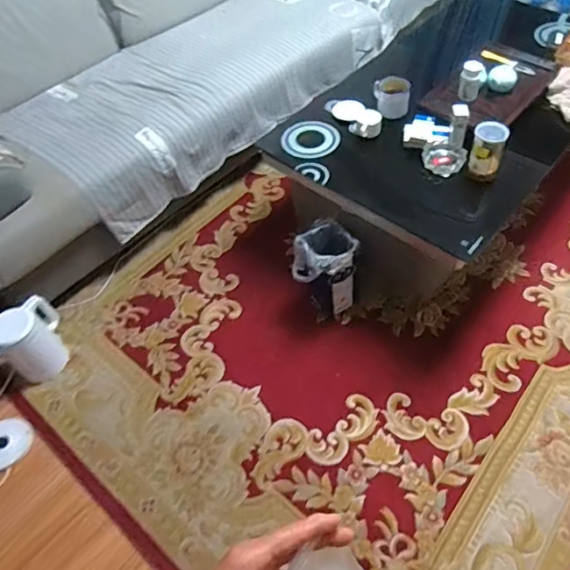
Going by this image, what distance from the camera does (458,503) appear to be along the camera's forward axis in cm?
129.4

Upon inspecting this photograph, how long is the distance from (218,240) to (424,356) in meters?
0.868

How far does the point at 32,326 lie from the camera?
1547 mm

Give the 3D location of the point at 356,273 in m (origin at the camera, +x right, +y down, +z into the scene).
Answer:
(0.238, -0.040, 1.635)

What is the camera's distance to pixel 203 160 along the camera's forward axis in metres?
1.839

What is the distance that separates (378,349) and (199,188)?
934 millimetres

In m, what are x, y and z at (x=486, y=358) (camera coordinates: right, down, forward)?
(0.625, 0.227, 1.512)

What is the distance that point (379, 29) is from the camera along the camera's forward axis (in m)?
2.185

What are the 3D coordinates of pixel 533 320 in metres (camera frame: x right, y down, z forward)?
(0.807, 0.115, 1.565)

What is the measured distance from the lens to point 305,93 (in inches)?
79.24

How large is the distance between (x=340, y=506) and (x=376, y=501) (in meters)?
0.096

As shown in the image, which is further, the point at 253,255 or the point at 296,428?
the point at 253,255

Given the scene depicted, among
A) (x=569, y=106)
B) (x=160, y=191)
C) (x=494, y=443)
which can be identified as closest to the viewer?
(x=494, y=443)

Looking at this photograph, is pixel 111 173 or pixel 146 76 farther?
pixel 146 76

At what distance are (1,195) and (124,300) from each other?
50.8 centimetres

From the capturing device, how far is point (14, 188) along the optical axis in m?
1.479

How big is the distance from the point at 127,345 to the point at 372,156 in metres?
0.994

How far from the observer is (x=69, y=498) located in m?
1.409

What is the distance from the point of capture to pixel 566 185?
186.3 cm

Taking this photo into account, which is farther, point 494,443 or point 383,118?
point 383,118

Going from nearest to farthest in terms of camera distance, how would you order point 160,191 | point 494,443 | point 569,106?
point 494,443
point 569,106
point 160,191

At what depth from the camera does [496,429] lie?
1386mm

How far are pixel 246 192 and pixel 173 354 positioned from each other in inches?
29.27
